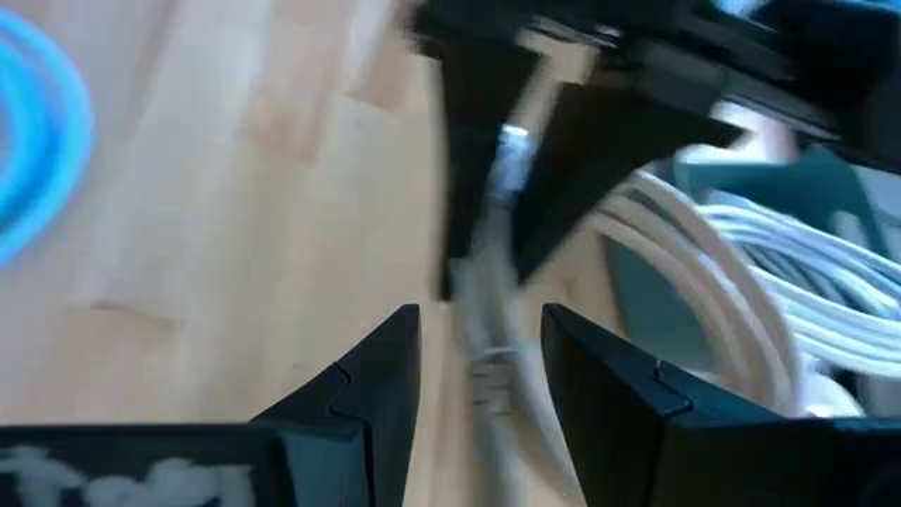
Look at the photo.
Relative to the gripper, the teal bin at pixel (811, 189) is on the right.
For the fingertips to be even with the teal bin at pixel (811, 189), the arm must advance 9.6 inches.
